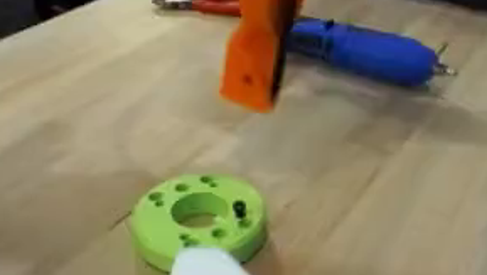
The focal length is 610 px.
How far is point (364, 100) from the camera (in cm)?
58.3
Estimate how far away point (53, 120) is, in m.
0.53
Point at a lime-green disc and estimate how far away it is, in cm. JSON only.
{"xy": [199, 210], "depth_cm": 42.9}
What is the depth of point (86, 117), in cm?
53.9
